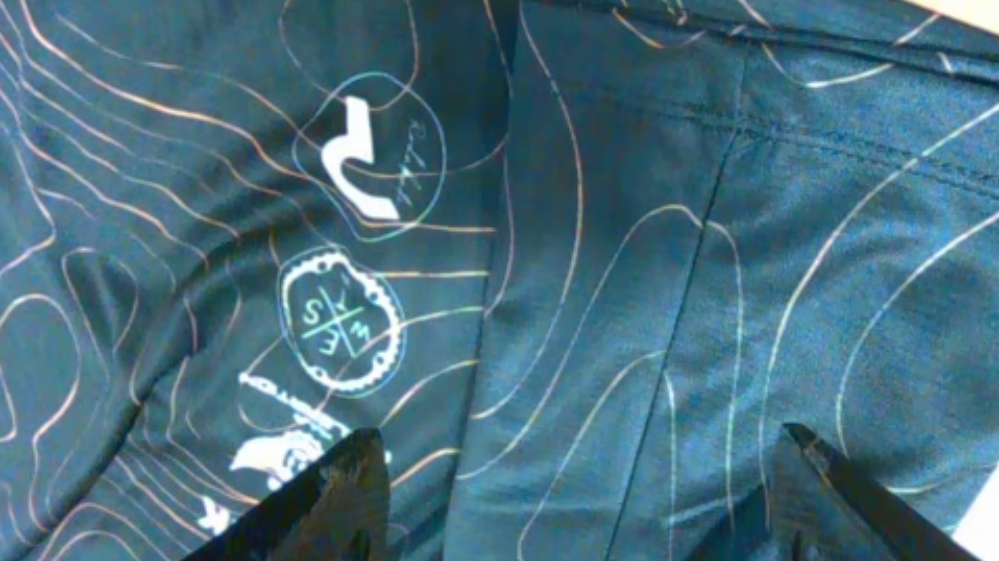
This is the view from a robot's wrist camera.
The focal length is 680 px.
To point right at the jersey at pixel (167, 109), I need to shift 12.3 cm left and 2.1 cm up.
Moving straight along its axis, the tool tip reaches the level of the jersey at pixel (167, 109) after 12.5 cm.
